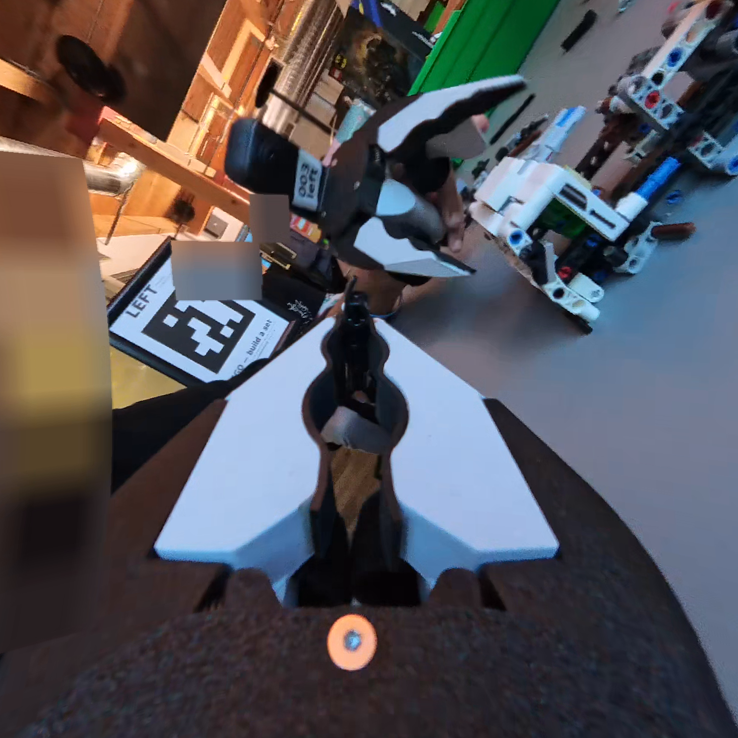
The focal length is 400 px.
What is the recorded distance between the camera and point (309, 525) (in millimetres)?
71

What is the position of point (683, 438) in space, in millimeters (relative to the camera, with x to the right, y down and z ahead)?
(98, 22, 130)

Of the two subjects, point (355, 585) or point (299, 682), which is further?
point (355, 585)

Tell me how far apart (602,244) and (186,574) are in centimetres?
19.4

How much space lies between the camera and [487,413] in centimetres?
9.1

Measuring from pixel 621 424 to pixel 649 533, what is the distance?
4.0 centimetres

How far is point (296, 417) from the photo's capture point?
0.089 m

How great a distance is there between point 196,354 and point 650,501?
73.5 cm

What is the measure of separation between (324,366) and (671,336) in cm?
13.1

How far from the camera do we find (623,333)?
17.1 centimetres

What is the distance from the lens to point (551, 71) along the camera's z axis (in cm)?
40.8

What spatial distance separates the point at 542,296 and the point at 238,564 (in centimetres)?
22.1

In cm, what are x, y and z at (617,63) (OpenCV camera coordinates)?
(17.5, -21.7, 28.8)

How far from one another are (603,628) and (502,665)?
18 millimetres

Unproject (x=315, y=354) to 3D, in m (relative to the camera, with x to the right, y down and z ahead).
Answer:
(-0.015, -0.004, 0.111)

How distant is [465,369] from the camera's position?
274mm

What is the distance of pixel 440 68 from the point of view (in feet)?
1.660

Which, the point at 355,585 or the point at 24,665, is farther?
the point at 355,585

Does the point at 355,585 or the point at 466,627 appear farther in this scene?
the point at 355,585

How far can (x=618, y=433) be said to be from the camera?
151mm

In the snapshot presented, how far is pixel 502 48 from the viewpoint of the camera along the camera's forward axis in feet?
1.684
